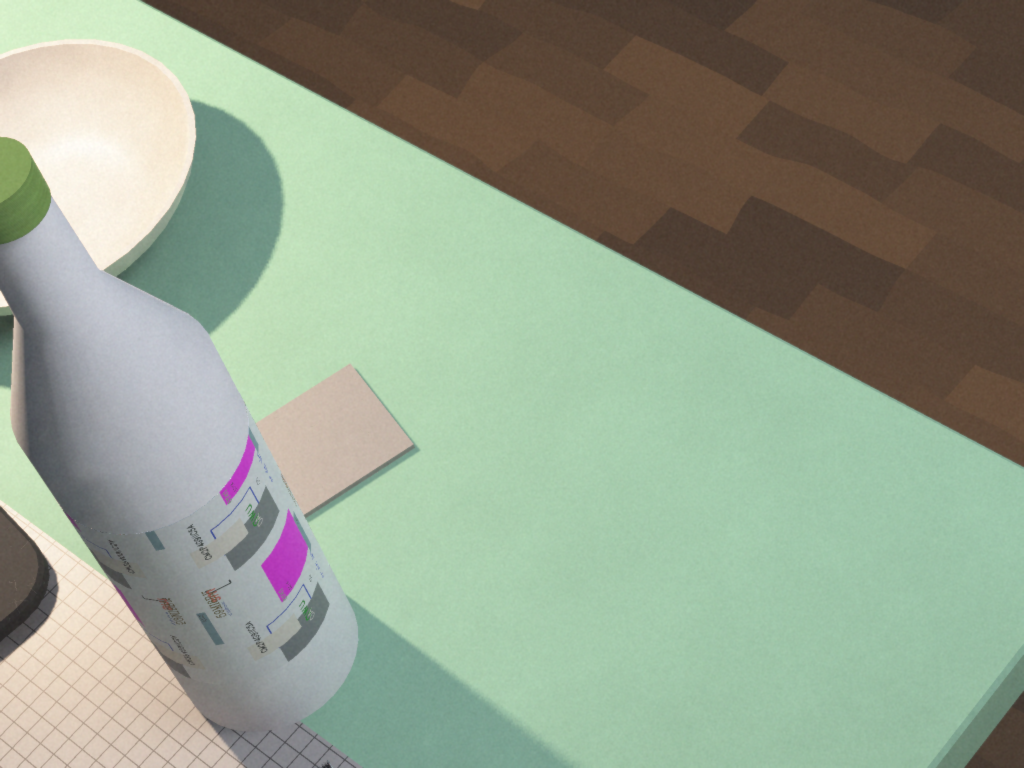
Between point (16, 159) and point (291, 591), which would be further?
point (291, 591)

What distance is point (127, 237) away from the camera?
1.118 meters

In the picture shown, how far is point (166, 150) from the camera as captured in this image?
1.129 m

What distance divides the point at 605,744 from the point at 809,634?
0.091 meters

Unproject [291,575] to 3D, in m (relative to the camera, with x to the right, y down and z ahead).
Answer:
(-0.083, 0.072, 0.891)

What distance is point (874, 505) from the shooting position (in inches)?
37.30

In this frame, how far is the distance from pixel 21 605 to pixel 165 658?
0.351 feet

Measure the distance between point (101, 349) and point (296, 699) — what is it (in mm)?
213

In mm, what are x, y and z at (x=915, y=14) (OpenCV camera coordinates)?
(346, -317, 2019)

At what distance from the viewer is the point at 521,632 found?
94.8 centimetres

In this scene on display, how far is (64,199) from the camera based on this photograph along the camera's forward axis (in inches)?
44.97

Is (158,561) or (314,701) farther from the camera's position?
(314,701)

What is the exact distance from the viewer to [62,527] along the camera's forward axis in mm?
1029

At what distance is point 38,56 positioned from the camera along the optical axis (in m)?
1.155

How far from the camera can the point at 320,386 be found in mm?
1041

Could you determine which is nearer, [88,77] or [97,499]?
[97,499]

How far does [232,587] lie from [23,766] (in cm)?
15.7
